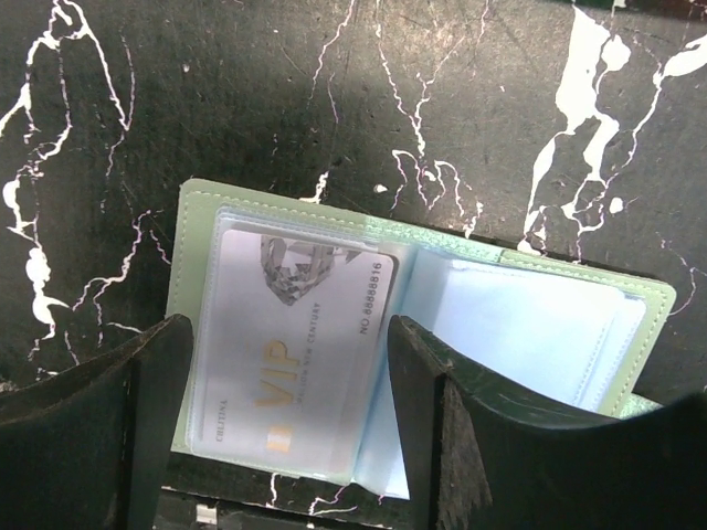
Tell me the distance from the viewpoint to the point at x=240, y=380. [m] 0.162 metres
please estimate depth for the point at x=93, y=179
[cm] 14.7 centimetres
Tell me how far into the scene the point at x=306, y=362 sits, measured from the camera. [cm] 16.0 centimetres
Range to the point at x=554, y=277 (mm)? 153 millimetres
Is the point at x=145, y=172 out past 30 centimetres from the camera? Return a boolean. False
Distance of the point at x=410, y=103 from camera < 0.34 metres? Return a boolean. True
